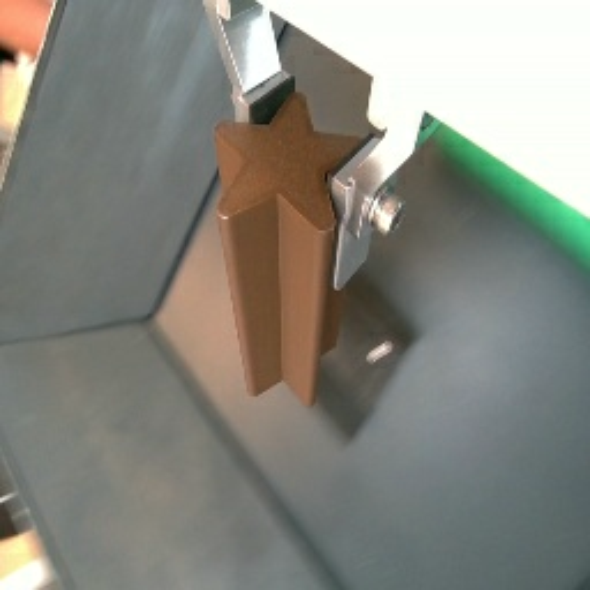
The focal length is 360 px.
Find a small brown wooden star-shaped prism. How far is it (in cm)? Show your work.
Position in the image: (277, 224)
Edges: (221, 240), (333, 253)
Apparent span = sqrt((333 - 221)**2 + (253 - 240)**2) = 113 px
True span ~ 3.6 cm
Depth = focal length * true span / apparent span = 360 * 3.6 / 113 = 11.5 cm
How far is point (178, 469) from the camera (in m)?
0.434
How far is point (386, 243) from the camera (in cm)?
38.1
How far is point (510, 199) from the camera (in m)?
0.329
